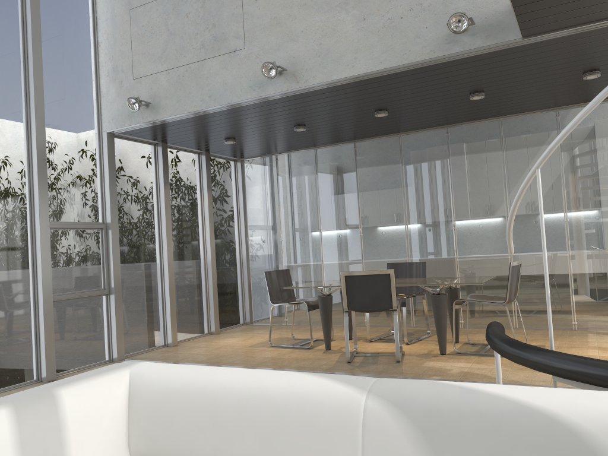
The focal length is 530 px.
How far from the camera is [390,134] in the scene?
739cm

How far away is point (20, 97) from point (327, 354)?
419 centimetres

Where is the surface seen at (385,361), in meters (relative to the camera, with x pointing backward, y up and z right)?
(-5.28, -1.34, 0.81)

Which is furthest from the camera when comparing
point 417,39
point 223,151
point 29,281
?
point 223,151

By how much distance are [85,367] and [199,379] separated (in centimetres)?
435

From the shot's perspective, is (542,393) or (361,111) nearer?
(542,393)

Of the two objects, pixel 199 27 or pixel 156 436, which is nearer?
pixel 156 436

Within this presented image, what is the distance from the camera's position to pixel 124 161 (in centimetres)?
655

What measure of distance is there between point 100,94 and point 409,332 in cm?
483

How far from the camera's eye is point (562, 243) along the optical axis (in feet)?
20.9

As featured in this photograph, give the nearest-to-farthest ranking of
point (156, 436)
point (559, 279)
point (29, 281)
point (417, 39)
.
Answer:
point (156, 436), point (417, 39), point (29, 281), point (559, 279)

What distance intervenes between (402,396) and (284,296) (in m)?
5.13

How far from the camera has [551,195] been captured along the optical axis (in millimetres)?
6450

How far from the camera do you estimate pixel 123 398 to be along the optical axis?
2174 millimetres

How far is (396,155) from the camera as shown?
741 centimetres

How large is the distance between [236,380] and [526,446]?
40.4 inches

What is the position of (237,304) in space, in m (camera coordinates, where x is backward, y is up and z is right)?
(-8.45, -1.23, -1.06)

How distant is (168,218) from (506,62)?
14.8 feet

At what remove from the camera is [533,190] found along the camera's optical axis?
6.56 metres

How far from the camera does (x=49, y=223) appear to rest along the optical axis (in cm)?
544

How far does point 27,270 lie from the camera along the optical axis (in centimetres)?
531

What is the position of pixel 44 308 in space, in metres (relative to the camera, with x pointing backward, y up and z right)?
(-5.32, -0.81, -2.62)
